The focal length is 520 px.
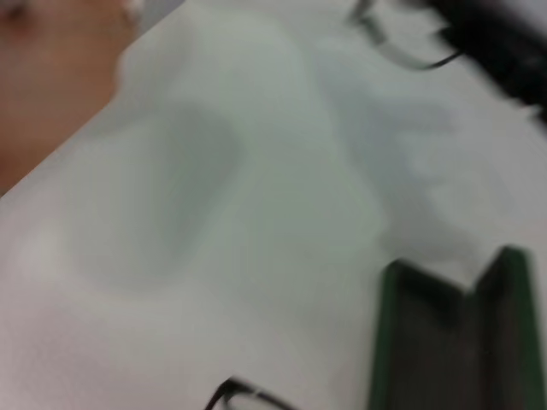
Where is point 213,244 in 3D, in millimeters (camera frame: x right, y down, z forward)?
(-44, 25, 342)

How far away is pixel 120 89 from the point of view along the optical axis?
14.65 inches

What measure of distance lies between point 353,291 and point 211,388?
0.405 ft

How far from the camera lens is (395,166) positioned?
1.480 feet

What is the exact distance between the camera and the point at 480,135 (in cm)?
53.0

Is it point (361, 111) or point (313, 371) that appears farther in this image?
point (361, 111)

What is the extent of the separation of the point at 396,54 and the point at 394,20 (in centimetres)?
5.8

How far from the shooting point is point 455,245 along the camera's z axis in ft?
1.413

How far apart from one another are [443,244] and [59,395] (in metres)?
0.301

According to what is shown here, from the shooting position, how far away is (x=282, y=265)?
355mm

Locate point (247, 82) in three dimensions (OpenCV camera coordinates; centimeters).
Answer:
(-2.6, -10.2, 42.8)

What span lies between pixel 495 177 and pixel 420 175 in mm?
94

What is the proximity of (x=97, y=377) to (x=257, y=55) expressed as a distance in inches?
11.51

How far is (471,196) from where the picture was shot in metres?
0.473

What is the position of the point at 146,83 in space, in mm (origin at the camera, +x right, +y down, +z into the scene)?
(-98, -91, 385)

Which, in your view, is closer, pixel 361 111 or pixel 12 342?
pixel 12 342

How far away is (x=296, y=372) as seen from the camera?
0.319m

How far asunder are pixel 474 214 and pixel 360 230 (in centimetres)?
12.7

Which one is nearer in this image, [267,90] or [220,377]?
[220,377]

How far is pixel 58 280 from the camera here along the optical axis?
29.2 cm

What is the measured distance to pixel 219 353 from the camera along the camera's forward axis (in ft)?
1.008
